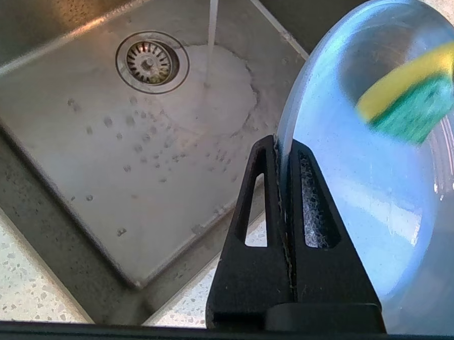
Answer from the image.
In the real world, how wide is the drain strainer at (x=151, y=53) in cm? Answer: 12.3 cm
